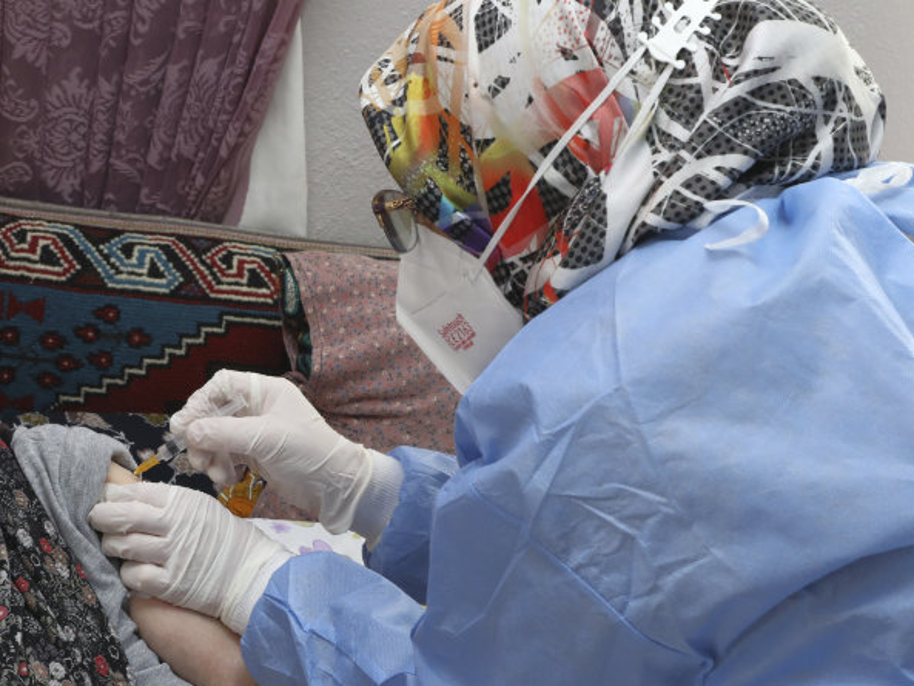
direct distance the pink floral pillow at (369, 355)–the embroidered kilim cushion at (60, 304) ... 30 cm.
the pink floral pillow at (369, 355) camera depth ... 170 cm.
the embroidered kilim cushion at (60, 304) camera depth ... 165 cm.
